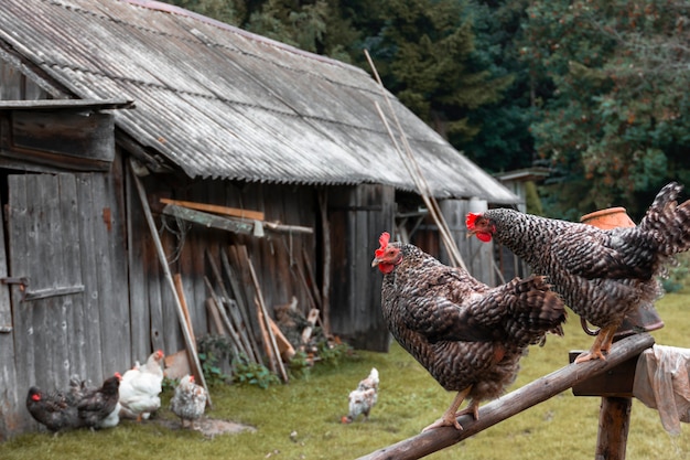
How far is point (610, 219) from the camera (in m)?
4.496
